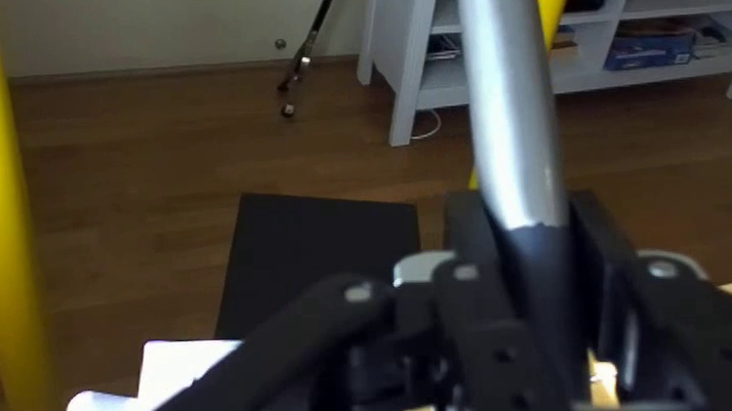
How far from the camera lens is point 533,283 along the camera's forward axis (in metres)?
0.141

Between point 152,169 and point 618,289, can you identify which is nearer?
point 618,289

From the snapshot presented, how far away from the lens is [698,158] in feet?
6.589

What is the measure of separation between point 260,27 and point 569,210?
1965 millimetres

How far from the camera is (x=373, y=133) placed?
1952mm

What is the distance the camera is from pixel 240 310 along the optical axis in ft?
4.857

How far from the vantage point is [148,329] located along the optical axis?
56.36 inches

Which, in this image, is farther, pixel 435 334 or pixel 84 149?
pixel 84 149

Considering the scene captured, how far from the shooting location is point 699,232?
5.847ft

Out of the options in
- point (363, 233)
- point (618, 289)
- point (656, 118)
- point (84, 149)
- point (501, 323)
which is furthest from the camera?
point (656, 118)

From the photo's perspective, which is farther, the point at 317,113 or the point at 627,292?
the point at 317,113

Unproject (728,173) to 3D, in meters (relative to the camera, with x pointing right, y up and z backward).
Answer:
(0.964, 0.085, -1.971)

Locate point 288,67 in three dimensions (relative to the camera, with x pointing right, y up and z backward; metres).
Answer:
(-0.222, 0.398, -2.142)

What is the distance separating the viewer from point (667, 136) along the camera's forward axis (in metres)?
2.071

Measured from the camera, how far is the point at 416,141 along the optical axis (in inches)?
76.16

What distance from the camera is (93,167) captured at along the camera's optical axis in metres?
1.773

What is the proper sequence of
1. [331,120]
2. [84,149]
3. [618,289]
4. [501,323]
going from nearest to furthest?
[501,323]
[618,289]
[84,149]
[331,120]

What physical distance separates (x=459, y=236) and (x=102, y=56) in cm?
199.7

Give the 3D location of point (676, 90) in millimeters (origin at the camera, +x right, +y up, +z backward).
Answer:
(956, 354, -2270)

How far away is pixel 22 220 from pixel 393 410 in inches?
27.81

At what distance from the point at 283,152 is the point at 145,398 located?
1.477m

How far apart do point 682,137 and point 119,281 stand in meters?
1.523

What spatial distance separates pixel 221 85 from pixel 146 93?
20.0 centimetres
